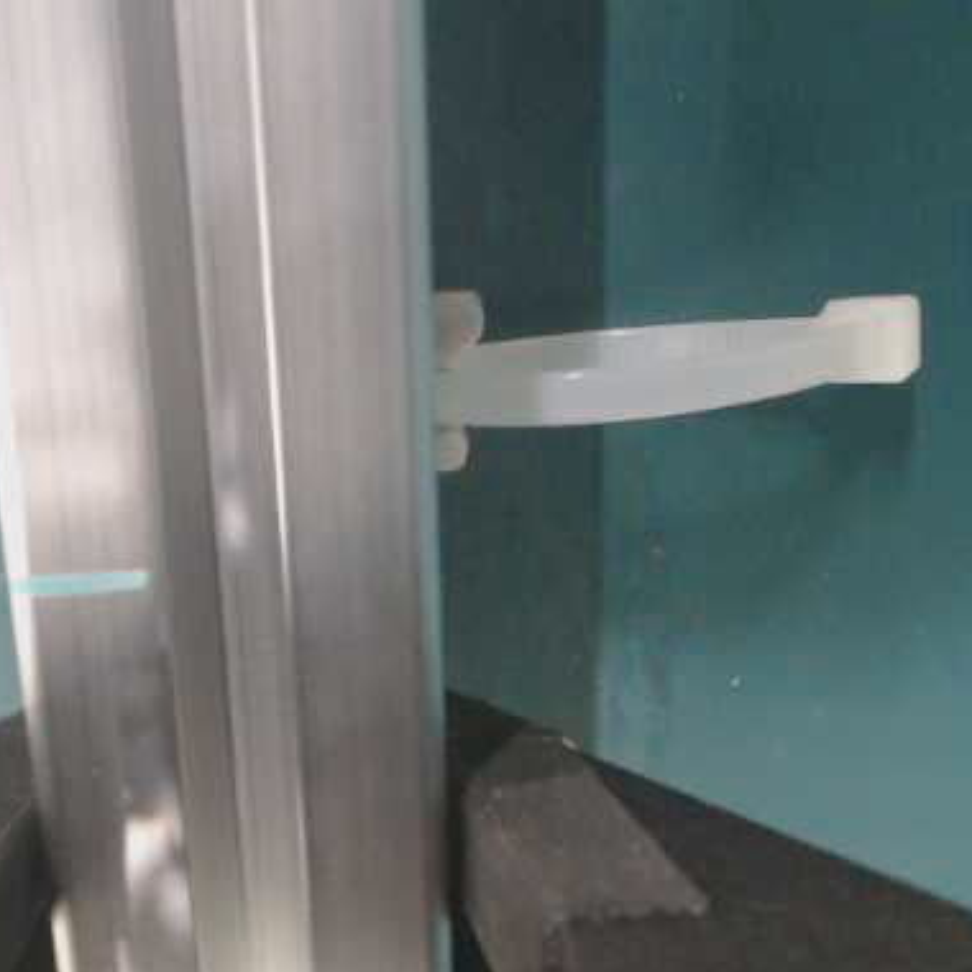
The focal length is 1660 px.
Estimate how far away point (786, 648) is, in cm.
18.2
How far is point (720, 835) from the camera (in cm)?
10.3
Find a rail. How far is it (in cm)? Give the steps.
Pixel: (208, 384)
Edges: (12, 604), (434, 590)
Size in pixels = sqrt((434 - 12)**2 + (604 - 590)**2) = 422 px
True size ~ 3.0 cm
Distance from the camera = focal length * true size / size in pixels = 1660 * 3.0 / 422 = 11.8 cm
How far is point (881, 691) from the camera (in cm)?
18.3
